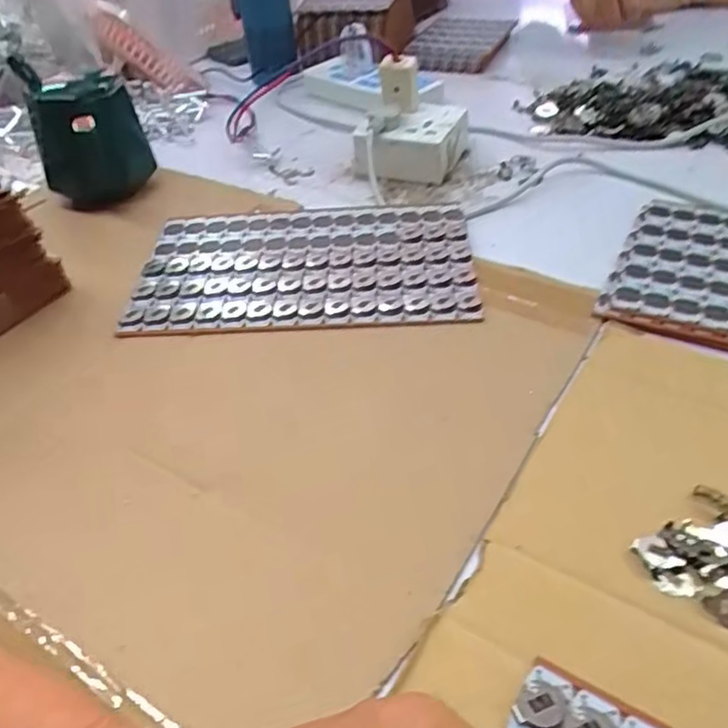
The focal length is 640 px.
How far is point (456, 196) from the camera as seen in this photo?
0.568 meters

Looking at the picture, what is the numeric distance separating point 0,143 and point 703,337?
0.710m

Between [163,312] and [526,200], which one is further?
[526,200]

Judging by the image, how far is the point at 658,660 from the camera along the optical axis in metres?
0.259

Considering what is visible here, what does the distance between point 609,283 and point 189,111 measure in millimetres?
525

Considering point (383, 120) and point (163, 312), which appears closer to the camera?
point (163, 312)

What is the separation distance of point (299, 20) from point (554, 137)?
0.345 meters

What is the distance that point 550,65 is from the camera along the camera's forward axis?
0.896 metres

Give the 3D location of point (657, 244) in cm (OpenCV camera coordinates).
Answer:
(21.9, -8.9, 47.6)

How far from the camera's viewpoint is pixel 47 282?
1.509ft

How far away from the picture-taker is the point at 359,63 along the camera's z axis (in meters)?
0.739

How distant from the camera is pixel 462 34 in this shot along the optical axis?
0.861m

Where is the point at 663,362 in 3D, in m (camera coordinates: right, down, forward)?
(0.182, -0.001, 0.387)

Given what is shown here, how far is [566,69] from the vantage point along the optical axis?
912mm

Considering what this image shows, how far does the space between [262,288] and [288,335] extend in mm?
51

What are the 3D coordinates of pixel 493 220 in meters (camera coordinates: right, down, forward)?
(0.110, -0.122, 0.541)

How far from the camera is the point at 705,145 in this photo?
60.3cm

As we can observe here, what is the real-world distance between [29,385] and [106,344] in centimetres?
5.5

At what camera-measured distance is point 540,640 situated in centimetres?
26.7

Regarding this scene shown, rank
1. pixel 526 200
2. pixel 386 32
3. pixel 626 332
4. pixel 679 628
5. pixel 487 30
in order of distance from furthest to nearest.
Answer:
pixel 487 30, pixel 386 32, pixel 526 200, pixel 626 332, pixel 679 628

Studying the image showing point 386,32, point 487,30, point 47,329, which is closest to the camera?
point 47,329

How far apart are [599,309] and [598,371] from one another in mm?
62

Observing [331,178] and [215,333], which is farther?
[331,178]
